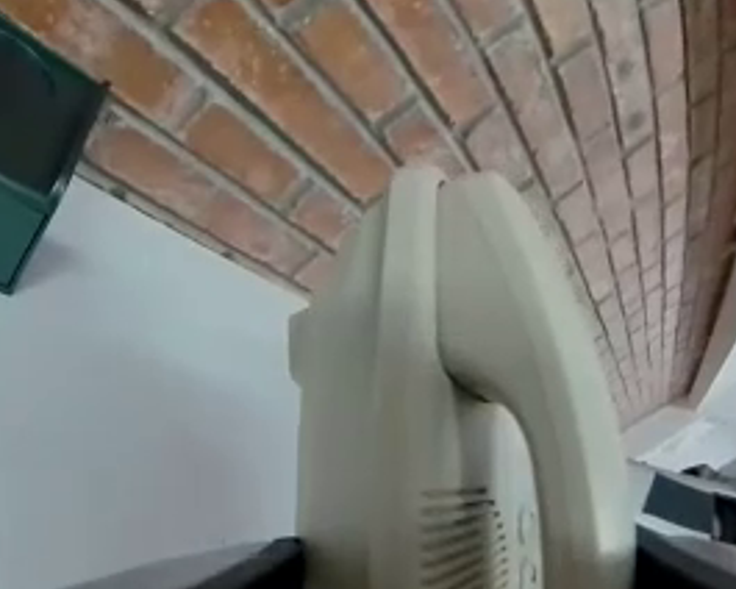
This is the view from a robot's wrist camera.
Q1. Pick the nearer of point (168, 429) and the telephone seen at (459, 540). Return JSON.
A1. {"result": "telephone seen at (459, 540)"}

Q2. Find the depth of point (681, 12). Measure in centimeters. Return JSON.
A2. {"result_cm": 33.5}

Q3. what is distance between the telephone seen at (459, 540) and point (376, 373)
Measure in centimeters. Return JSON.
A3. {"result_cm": 4.1}

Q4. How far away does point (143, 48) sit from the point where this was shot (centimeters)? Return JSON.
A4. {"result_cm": 27.7}

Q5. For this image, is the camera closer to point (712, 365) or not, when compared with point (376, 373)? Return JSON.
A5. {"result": false}

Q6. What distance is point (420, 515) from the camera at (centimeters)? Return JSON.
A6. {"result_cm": 7.4}

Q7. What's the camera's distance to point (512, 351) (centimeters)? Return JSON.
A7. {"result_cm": 7.4}

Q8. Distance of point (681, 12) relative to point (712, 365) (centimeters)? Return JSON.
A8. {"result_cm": 159.3}

